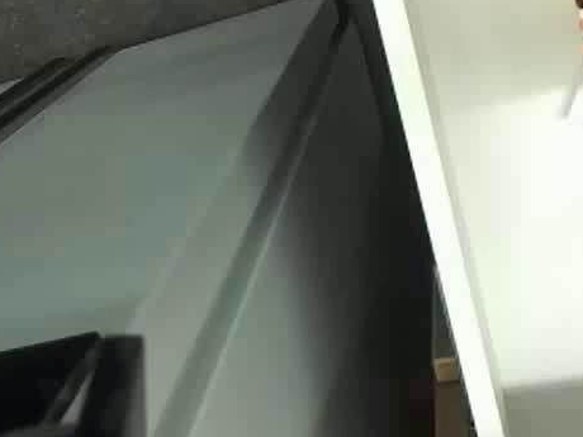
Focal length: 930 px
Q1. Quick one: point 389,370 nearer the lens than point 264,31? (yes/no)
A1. yes

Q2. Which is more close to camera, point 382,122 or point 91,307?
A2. point 91,307

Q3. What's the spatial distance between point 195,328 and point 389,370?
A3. 0.471 meters

